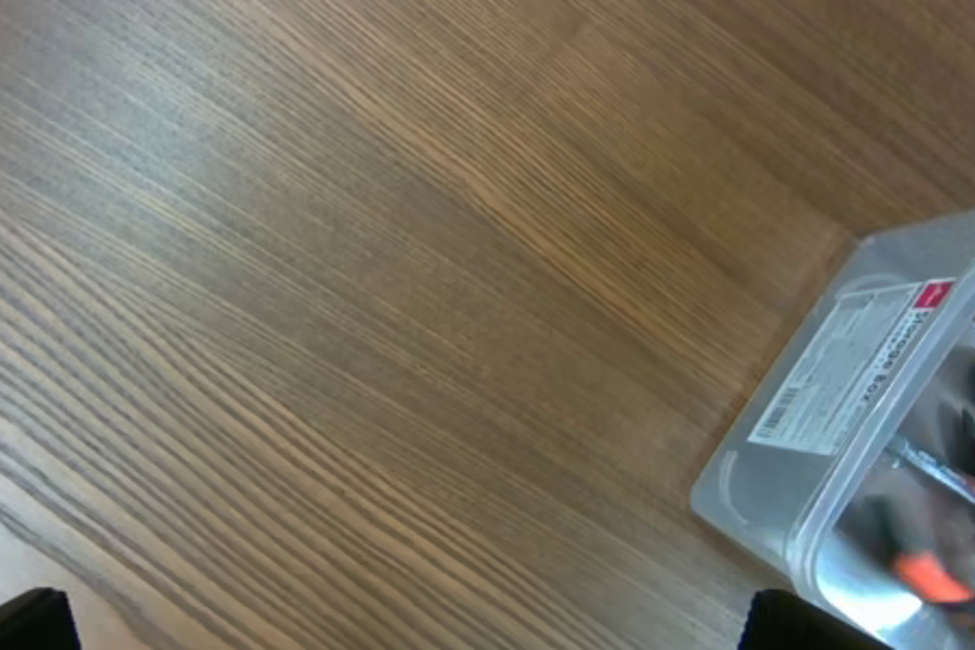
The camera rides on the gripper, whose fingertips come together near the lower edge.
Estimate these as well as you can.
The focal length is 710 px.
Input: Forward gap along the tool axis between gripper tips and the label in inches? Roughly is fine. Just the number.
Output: 7
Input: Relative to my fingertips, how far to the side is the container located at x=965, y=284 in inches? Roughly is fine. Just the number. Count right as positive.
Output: 7
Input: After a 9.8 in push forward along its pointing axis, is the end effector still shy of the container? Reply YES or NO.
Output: NO
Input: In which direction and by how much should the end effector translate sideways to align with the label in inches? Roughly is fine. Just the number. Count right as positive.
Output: 7
